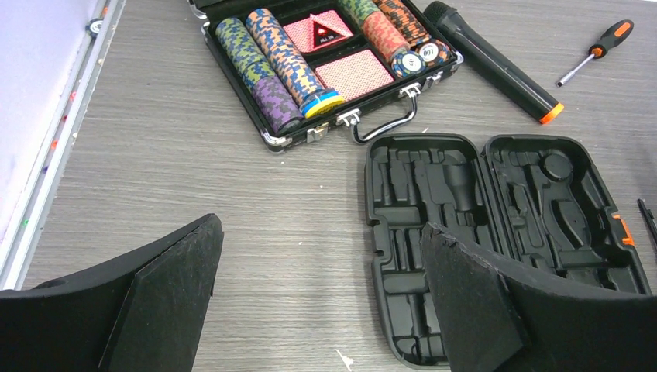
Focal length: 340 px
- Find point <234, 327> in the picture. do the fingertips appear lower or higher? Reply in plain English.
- In the picture, the fingertips appear higher than point <234, 327>.
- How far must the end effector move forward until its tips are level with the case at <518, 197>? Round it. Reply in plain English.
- Close to 6 inches.
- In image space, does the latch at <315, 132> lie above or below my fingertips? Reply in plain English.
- In the image, the latch at <315, 132> is above the fingertips.
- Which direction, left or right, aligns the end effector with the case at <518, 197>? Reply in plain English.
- Right, judging by the image.
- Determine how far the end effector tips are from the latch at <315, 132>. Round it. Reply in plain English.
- Roughly 10 inches.
